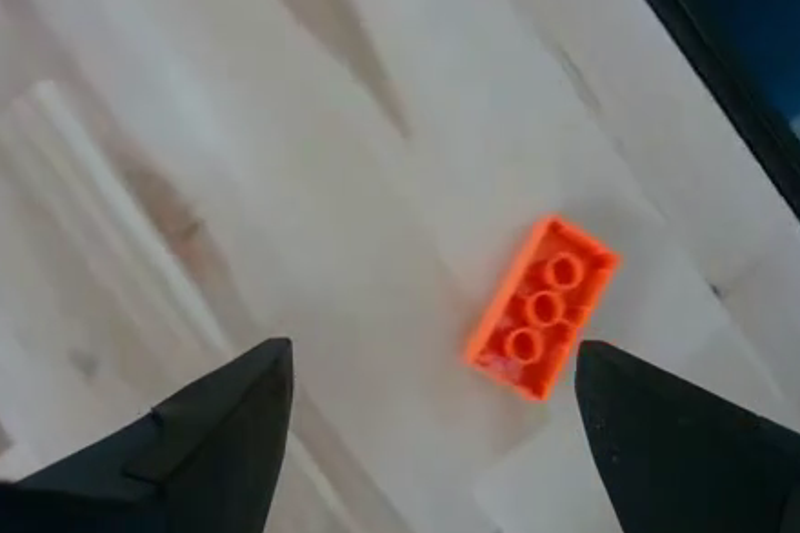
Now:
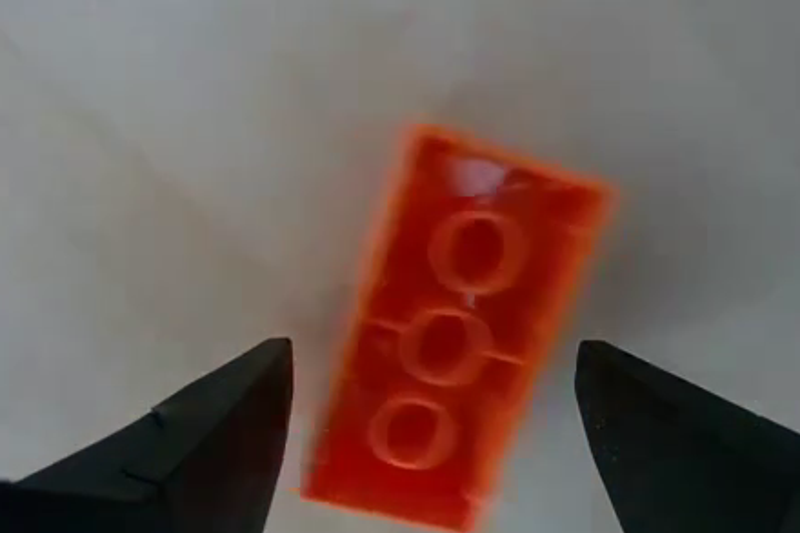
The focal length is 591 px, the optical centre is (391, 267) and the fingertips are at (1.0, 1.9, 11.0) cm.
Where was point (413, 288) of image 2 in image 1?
[535, 283]
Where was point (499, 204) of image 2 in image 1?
[578, 248]
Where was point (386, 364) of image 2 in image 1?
[518, 313]
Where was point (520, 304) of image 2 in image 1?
[579, 295]
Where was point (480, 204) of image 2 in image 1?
[571, 247]
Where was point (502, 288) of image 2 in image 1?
[573, 287]
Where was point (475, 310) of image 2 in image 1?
[561, 295]
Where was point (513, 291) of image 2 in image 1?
[576, 289]
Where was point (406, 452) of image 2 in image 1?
[522, 354]
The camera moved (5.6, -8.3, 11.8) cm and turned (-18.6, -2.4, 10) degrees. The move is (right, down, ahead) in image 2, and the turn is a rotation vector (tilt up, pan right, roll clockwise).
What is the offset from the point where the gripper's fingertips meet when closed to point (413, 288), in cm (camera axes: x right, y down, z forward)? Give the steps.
In image 1: (535, 283)
Lens distortion: small
Corrected for the turn = (535, 283) rotated by (18.6, 2.4, -10) degrees = (553, 56)
Disparity in y = 56 − 288 = -232 px
Pixels from centre = 56 − 267 = -211 px
Depth = (focal length × move down − pixels from centre × move ahead) / disparity = (591 × (-8.3) − (-211) × 11.8) / (-232) = (-4905.3 − (-2489.8)) / (-232) = -2415.5 / (-232) = 10.4 cm
Right of the camera = (x − centre x) × depth / focal length = (413 − 391) × 10.4 / 591 = 0.4 cm
Down from the camera = (y − centre y) × depth / focal length = (288 − 267) × 10.4 / 591 = 0.4 cm
Offset = (right, down, depth) − fingertips = (0.4, 0.4, 10.4) − (1.0, 1.9, 11.0) = (-0.6, -1.5, -0.6) cm
Would the fingertips close on that exact spot? maybe
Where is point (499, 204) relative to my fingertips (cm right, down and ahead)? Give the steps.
In image 1: (578, 248)
Lens distortion: small
Corrected for the turn = (578, 248) rotated by (18.6, 2.4, -10) degrees = (597, 7)
Disparity in y = 7 − 204 = -197 px
Pixels from centre = 7 − 267 = -260 px
Depth = (focal length × move down − pixels from centre × move ahead) / disparity = (591 × (-8.3) − (-260) × 11.8) / (-197) = (-4905.3 − (-3068)) / (-197) = -1837.3 / (-197) = 9.3 cm
Right of the camera = (x − centre x) × depth / focal length = (499 − 391) × 9.3 / 591 = 1.7 cm
Down from the camera = (y − centre y) × depth / focal length = (204 − 267) × 9.3 / 591 = -1.0 cm
Offset = (right, down, depth) − fingertips = (1.7, -1.0, 9.3) − (1.0, 1.9, 11.0) = (0.7, -2.9, -1.7) cm
Would the fingertips close on that exact spot? no
